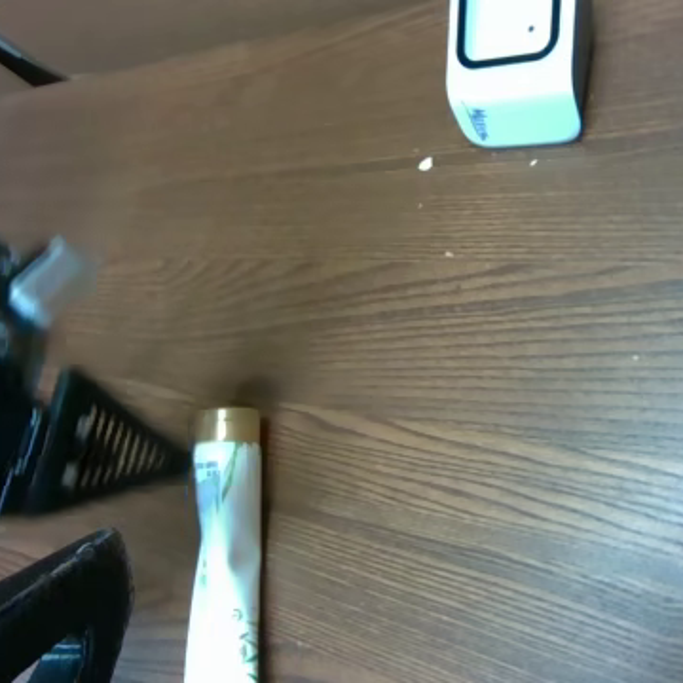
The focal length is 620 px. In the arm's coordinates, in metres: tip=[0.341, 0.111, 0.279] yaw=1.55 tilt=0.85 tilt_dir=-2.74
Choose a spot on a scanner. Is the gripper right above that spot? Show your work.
Scanner: pixel (516, 74)
Spot straight below the gripper: (642, 551)
Gap right in the image ≈ -0.043 m
Gap up in the image ≈ 0.296 m
Image right, in the arm's axes = (cos(yaw), sin(yaw)) = (cos(1.55), sin(1.55)) = (0.021, 1.000)
Image up, in the arm's axes = (-sin(yaw), cos(yaw)) = (-1.000, 0.021)
Move = gap right × image right + gap up × image up = -0.043 × (0.021, 1.000) + 0.296 × (-1.000, 0.021) = (-0.297, -0.037) m
Target = tip + move = (0.341, 0.111) + (-0.297, -0.037) = (0.044, 0.074) m
Distance to move = √((-0.297)² + (-0.037)²) = 0.299 m
Lined up (within 0.02 m)? 0.299 ≥ 0.02, so no
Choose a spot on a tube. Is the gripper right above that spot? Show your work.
Tube: pixel (226, 556)
Spot straight below the gripper: (642, 551)
Gap right in the image ≈ -0.273 m
Gap up in the image ≈ -0.007 m
Image right, in the arm's axes = (cos(yaw), sin(yaw)) = (cos(1.55), sin(1.55)) = (0.021, 1.000)
Image up, in the arm's axes = (-sin(yaw), cos(yaw)) = (-1.000, 0.021)
Move = gap right × image right + gap up × image up = -0.273 × (0.021, 1.000) + (-0.007) × (-1.000, 0.021) = (0.001, -0.273) m
Target = tip + move = (0.341, 0.111) + (0.001, -0.273) = (0.342, -0.162) m
Distance to move = √(0.001² + (-0.273)²) = 0.273 m
Lined up (within 0.02 m)? 0.273 ≥ 0.02, so no
